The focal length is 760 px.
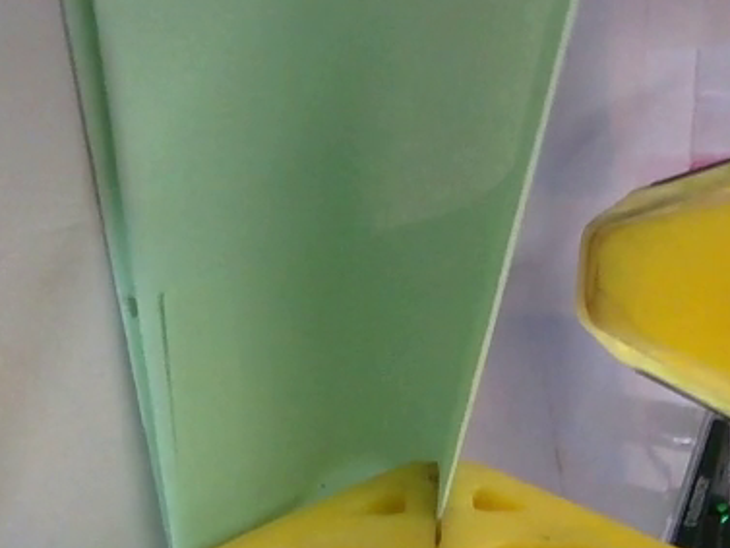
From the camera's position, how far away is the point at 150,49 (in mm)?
76

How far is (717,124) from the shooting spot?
1.135 ft

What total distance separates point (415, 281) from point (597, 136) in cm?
14.7

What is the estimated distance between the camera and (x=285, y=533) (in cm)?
7.6

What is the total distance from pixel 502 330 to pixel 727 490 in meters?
0.362

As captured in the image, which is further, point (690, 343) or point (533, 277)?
point (533, 277)

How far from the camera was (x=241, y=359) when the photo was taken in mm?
90

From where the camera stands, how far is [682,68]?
0.322m

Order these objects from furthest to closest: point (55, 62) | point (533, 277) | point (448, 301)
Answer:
point (533, 277)
point (448, 301)
point (55, 62)

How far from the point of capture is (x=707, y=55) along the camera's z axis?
1.152 ft

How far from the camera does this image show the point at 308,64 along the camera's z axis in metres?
0.084

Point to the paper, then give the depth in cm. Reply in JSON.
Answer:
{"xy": [330, 105], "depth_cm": 8.6}

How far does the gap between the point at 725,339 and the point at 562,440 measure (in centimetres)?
11.2

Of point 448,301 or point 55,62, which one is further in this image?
point 448,301

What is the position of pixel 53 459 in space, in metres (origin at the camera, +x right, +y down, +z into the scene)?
(-0.029, 0.017, 0.075)

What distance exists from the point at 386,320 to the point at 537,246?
96 millimetres

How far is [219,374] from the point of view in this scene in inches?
3.49

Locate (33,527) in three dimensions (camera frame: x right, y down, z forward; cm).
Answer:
(-3.0, 2.3, 7.4)
